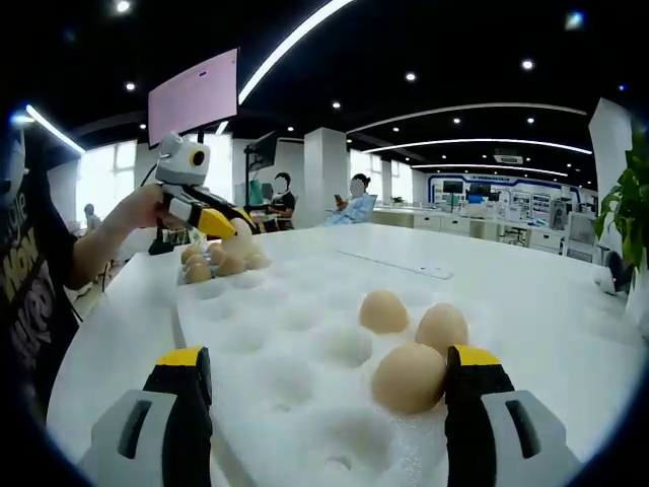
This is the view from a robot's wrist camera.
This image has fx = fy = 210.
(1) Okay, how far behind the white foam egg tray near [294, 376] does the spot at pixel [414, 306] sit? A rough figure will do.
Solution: 78 mm behind.
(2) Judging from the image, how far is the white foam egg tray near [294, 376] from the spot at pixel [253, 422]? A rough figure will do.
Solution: It's about 40 mm.
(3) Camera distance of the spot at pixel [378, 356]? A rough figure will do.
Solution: Estimated at 123 mm.
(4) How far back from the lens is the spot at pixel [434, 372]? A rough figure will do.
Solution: Maybe 81 mm.
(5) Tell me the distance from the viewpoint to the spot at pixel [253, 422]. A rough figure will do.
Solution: The spot at pixel [253, 422] sits about 74 mm away.
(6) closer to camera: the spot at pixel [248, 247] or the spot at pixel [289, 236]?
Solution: Should be the spot at pixel [248, 247].
